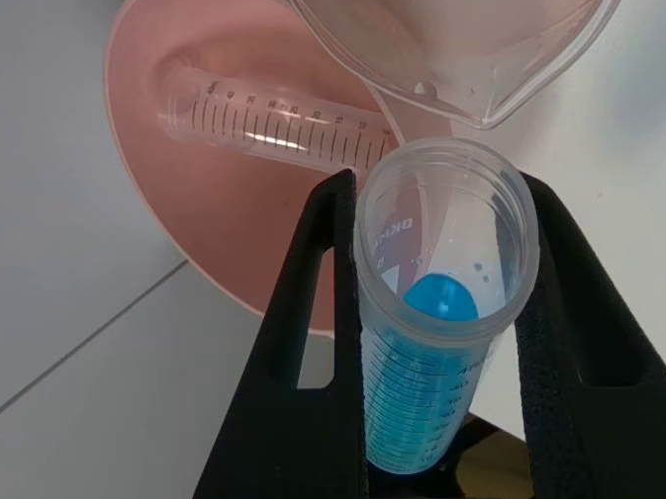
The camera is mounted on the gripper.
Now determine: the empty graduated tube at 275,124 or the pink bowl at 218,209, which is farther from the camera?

The pink bowl

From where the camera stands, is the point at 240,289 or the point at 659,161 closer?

The point at 659,161

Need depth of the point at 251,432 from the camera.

About 7.6 cm

